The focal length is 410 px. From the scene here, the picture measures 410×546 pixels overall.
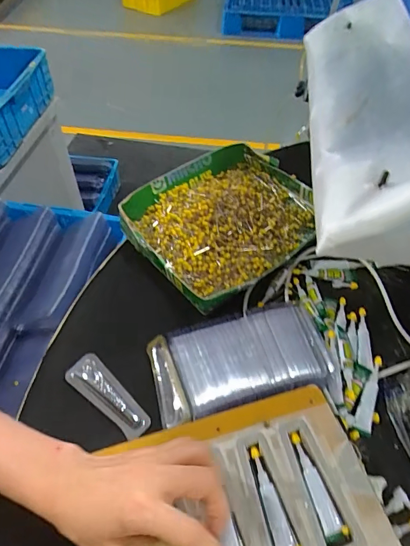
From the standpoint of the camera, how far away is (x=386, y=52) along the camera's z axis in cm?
47.5

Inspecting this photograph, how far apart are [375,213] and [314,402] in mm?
180

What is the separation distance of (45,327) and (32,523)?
33.1 cm

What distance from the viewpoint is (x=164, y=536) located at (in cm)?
26.0

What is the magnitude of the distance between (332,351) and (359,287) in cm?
11.3

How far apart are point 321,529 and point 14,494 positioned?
0.234 m

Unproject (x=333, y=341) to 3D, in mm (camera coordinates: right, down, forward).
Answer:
(139, 74, 443)

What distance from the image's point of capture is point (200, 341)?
0.443 meters

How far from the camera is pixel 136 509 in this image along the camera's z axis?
0.259 meters

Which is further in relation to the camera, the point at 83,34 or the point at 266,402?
the point at 83,34

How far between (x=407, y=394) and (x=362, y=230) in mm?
211

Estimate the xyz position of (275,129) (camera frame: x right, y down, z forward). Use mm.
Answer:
(218, -447, 1271)

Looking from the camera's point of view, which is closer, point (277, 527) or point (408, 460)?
point (277, 527)

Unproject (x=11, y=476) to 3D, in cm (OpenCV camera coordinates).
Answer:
(-13.8, 14.5, 29.1)

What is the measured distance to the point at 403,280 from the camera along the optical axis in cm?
51.8

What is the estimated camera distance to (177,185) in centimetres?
56.7

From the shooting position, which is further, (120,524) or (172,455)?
(172,455)

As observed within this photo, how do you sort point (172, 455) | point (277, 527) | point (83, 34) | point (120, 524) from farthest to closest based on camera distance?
point (83, 34), point (277, 527), point (172, 455), point (120, 524)

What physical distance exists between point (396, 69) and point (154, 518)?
494 millimetres

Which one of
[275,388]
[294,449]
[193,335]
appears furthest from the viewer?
[193,335]

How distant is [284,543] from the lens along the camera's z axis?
317 mm

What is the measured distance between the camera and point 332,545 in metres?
0.317

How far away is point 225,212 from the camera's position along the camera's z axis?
1.749 ft
